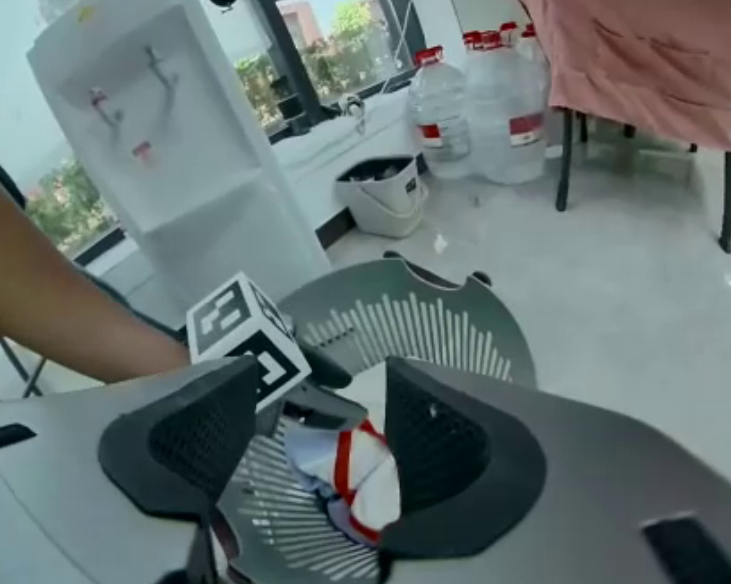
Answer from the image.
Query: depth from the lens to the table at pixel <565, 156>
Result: Close to 0.668 m.
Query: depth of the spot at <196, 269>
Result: Close to 0.434 m.
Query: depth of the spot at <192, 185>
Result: Close to 0.367 m.
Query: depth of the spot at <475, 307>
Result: Close to 0.313 m.
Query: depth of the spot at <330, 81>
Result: Close to 1.064 m.
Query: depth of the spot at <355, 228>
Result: Close to 1.025 m.
